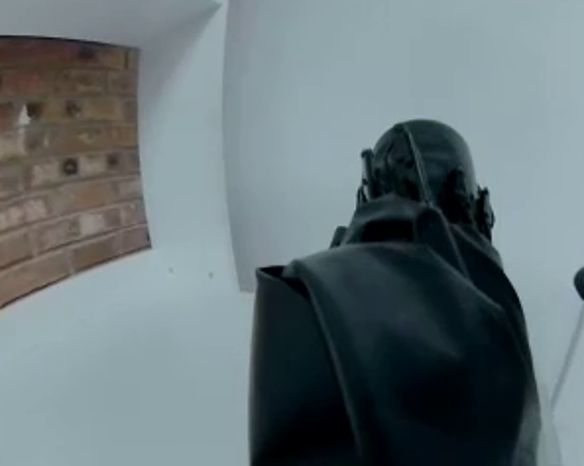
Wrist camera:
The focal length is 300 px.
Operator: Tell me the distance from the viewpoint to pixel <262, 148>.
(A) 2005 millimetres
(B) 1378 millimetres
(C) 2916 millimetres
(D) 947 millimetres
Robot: D
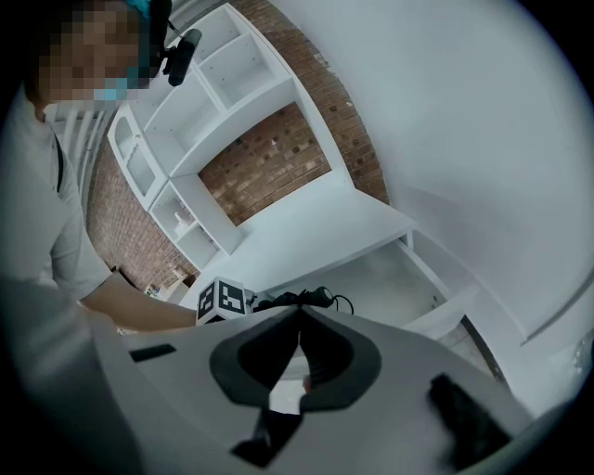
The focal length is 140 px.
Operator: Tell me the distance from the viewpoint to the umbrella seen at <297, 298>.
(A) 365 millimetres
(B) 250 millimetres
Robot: B
